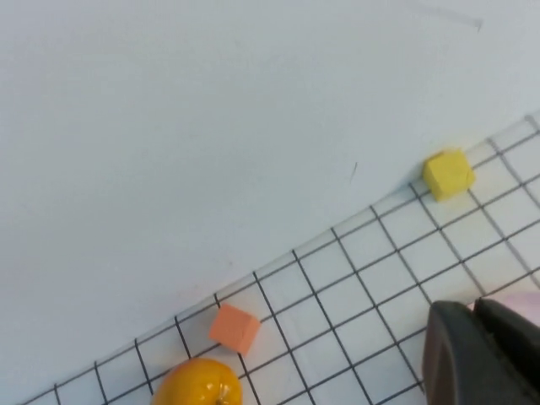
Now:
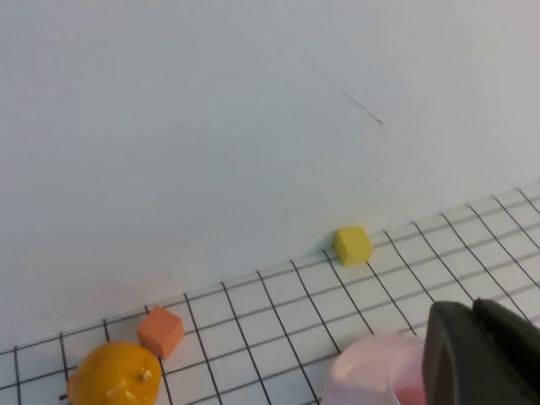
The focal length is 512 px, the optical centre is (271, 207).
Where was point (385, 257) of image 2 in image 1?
[491, 178]
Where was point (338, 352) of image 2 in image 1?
hidden
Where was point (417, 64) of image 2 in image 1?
out of view
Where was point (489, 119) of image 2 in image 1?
out of view
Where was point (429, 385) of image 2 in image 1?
on the gripper
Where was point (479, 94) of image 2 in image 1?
out of view
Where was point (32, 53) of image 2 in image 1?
out of view
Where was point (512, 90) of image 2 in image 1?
out of view
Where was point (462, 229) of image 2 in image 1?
out of view
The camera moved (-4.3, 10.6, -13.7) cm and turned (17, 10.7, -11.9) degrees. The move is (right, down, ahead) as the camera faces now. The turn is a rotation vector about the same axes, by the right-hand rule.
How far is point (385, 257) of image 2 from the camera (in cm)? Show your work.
Match in image 1: (491, 178)
Lens distortion: small
With the camera's turn undone = (491, 178) rotated by (-17, -10.7, 11.9) degrees = (377, 365)
Shift in y = 365 - 257 = 108 px
Pixels from centre = 365 - 207 = 158 px
Depth = (focal length × move down - pixels from centre × move ahead) / shift = (512 × 10.6 - 158 × (-13.7)) / 108 = (5427.2 - (-2164.6)) / 108 = 7591.8 / 108 = 70.3 cm
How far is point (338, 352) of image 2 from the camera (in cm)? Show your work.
Match in image 1: hidden, so can't triangulate
Estimated depth ≈ 59.7 cm
